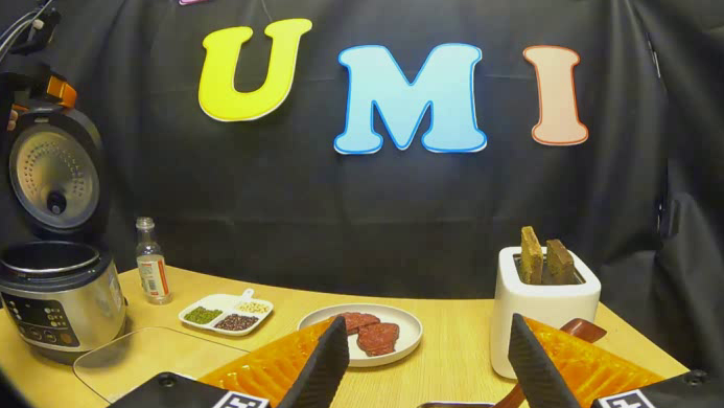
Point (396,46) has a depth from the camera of 74 cm.
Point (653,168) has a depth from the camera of 64 cm.
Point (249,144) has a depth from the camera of 79 cm.
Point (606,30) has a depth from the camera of 68 cm.
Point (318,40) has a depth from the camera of 75 cm.
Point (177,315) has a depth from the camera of 55 cm.
